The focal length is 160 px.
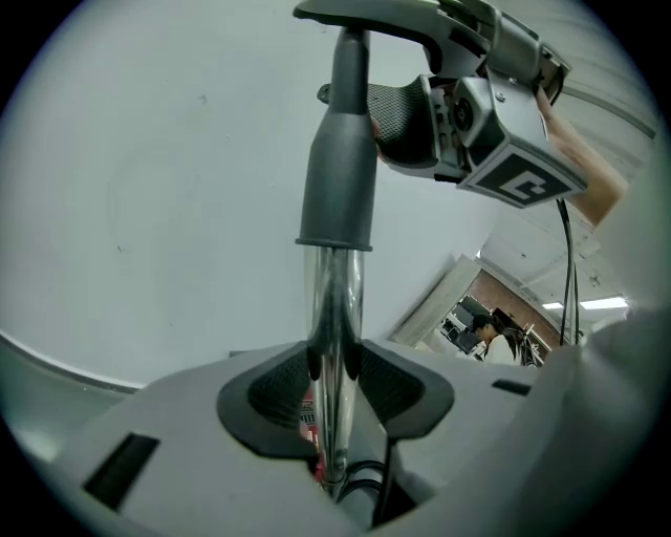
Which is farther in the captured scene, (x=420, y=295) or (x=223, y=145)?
(x=420, y=295)

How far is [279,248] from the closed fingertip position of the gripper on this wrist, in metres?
0.214

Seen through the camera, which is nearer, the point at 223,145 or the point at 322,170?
the point at 322,170

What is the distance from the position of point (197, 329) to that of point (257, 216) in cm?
27.9

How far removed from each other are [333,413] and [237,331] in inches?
12.79

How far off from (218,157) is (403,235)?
45.7cm

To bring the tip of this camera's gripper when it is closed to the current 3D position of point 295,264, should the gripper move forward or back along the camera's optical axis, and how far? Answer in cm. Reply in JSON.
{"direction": "forward", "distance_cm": 19.9}

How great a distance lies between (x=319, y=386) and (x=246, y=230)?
23.1 cm

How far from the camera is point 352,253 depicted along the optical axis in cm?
9.1

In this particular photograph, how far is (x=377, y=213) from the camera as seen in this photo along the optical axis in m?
0.346

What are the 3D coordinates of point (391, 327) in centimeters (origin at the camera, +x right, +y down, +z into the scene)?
(34.8, 38.0, 91.7)

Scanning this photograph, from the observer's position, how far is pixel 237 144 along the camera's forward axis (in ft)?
0.510

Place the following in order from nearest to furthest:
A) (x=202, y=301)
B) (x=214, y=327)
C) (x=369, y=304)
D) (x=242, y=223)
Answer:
1. (x=242, y=223)
2. (x=202, y=301)
3. (x=214, y=327)
4. (x=369, y=304)

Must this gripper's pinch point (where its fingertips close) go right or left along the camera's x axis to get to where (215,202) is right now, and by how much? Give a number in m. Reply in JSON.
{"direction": "left", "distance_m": 0.175}

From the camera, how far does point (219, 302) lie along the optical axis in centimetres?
26.3

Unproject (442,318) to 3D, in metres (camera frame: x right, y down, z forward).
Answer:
(0.601, 0.290, 0.764)

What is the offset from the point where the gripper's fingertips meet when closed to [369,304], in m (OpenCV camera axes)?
(0.119, 0.089, 0.464)

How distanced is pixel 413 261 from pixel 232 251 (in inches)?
22.82

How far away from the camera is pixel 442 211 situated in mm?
493

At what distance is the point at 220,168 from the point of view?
0.162 metres

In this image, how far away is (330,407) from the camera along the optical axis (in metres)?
0.096

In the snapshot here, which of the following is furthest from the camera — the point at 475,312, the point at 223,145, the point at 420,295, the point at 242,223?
the point at 475,312

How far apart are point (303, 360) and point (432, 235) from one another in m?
0.620

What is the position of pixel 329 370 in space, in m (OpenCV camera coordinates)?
(-0.004, 0.069, 0.094)

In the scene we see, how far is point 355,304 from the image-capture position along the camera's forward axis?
0.095m

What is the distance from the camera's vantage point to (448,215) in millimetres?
531
